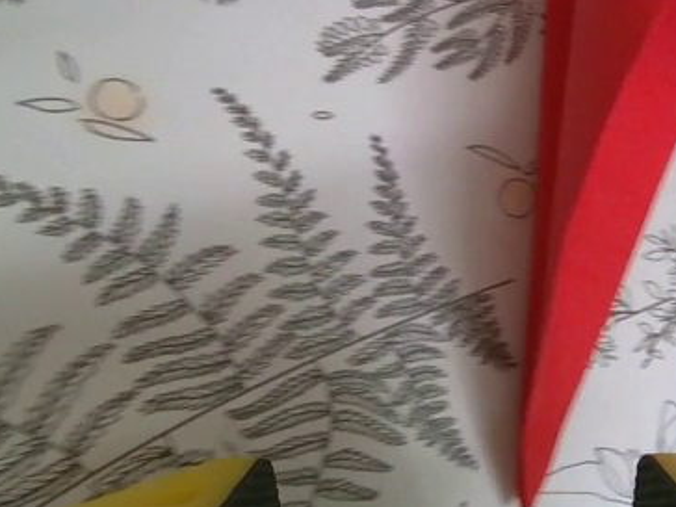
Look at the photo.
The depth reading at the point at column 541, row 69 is 14.4 centimetres.
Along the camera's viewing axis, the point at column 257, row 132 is 12.6 centimetres out.
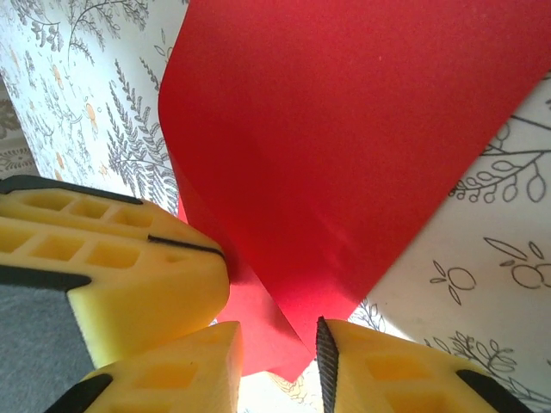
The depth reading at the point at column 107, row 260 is 8.4 centimetres.
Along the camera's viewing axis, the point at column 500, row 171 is 6.2 centimetres out.
